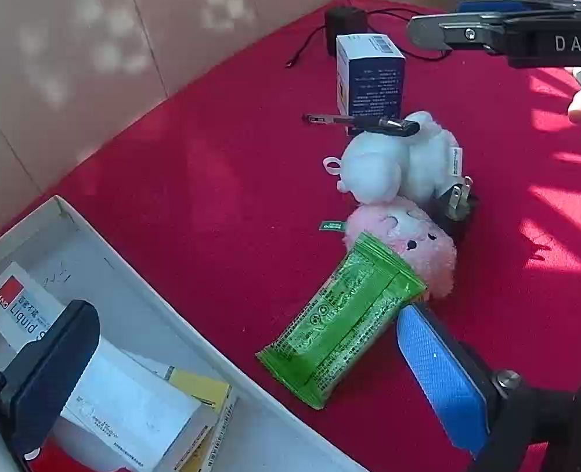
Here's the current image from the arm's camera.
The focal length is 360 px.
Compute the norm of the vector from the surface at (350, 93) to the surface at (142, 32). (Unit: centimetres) 25.0 cm
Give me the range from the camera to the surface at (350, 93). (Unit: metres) 0.282 m
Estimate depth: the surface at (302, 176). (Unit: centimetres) 29.4 cm
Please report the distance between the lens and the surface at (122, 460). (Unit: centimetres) 16.0 cm
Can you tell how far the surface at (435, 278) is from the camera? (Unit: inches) 7.6 in
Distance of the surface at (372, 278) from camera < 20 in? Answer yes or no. yes
